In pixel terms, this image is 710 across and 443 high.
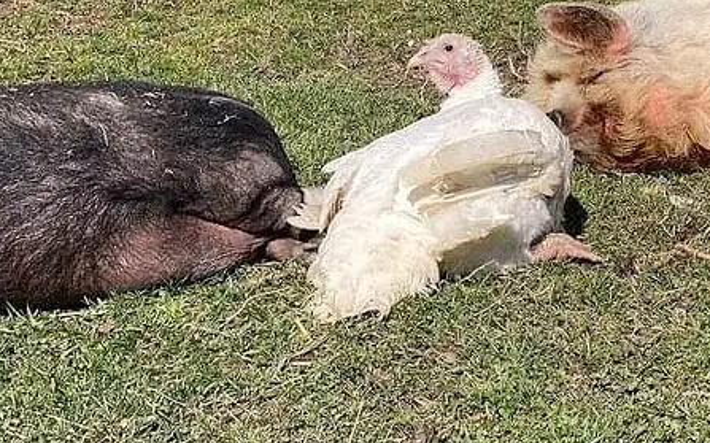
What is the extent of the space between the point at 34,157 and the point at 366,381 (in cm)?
126

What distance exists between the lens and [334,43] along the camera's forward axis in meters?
7.24

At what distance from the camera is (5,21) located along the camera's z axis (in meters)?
7.90

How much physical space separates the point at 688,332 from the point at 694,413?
0.49 metres

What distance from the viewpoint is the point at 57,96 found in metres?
4.20

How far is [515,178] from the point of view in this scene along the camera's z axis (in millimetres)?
4054

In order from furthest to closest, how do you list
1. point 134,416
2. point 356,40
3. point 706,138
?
point 356,40
point 706,138
point 134,416

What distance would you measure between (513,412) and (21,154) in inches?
65.4

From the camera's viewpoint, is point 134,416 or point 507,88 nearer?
point 134,416

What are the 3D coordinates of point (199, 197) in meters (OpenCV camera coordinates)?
(-0.49, -0.07, 4.14)

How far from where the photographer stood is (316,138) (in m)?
5.41

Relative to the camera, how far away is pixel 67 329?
3.82 meters

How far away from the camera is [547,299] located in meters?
3.90

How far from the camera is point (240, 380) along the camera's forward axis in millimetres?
3461

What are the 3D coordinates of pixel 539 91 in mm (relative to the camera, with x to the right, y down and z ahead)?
(711, -504, 5137)

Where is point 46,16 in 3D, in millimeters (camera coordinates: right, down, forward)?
(-1886, -1252, 7979)

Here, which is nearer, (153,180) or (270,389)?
(270,389)

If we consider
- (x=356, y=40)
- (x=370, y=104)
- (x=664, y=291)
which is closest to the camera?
(x=664, y=291)

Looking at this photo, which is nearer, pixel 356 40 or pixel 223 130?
pixel 223 130

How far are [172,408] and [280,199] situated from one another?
45.0 inches

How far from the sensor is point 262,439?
10.4 ft

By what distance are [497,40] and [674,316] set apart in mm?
3486

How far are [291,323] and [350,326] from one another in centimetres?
18
